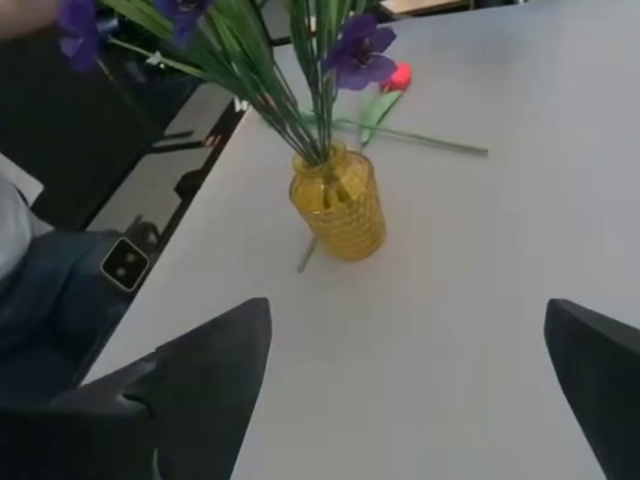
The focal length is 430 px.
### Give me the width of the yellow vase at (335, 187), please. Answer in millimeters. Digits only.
66

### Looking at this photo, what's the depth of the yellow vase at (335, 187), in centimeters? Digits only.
34

